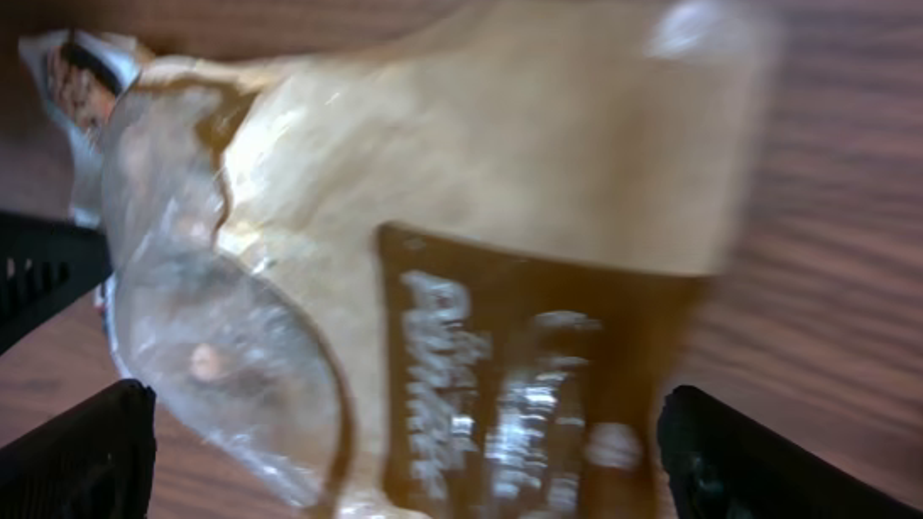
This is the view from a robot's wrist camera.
Query: Advance the TCP 10 centimetres along its approach direction: would it remain short of the packet at (420,217)?
Result: nope
